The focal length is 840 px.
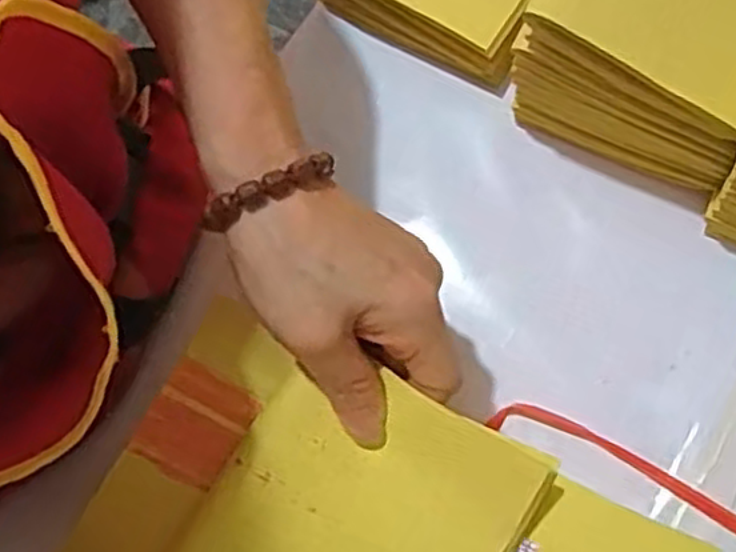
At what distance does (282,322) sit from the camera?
0.977 feet

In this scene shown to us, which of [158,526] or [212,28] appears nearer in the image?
[212,28]

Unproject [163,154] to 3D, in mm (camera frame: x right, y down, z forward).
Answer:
(-98, -60, 430)

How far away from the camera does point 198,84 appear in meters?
0.304

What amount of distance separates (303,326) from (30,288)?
0.101 metres

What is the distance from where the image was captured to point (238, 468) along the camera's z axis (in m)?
0.327

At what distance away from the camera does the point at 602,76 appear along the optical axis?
37.2 centimetres

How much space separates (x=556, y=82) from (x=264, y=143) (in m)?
0.163

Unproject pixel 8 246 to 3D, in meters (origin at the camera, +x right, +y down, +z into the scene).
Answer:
(-0.122, -0.011, 0.313)

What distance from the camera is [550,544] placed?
1.050ft

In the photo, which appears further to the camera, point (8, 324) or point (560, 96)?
point (560, 96)

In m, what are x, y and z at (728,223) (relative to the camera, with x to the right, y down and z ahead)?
(0.180, -0.026, 0.398)

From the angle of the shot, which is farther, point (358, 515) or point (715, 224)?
point (715, 224)

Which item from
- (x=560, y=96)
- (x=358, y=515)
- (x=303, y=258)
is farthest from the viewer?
(x=560, y=96)

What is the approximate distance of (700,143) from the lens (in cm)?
37.6

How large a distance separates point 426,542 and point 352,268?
0.109m

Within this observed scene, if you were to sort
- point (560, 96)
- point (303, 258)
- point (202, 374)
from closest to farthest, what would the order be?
point (303, 258) → point (202, 374) → point (560, 96)

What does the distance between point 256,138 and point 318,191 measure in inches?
1.09

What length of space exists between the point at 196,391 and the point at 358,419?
71 mm

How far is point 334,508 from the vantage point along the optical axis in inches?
12.75

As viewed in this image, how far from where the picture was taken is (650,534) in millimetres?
317

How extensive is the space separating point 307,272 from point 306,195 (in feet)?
0.092

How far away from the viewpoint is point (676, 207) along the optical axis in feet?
1.392
